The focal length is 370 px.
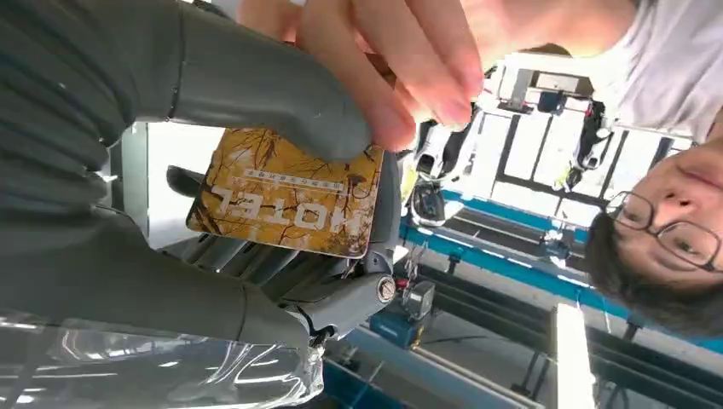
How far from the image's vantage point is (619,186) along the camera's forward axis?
21.804 feet

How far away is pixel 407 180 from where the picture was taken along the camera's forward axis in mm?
1942

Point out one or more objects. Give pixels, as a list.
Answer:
- yellow card (288,192)

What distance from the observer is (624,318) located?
372.9 cm
